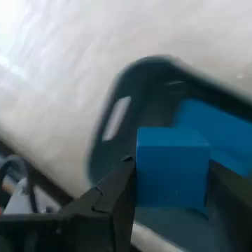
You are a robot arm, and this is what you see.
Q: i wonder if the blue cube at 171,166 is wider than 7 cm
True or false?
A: false
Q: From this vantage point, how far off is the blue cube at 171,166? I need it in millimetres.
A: 89 mm.
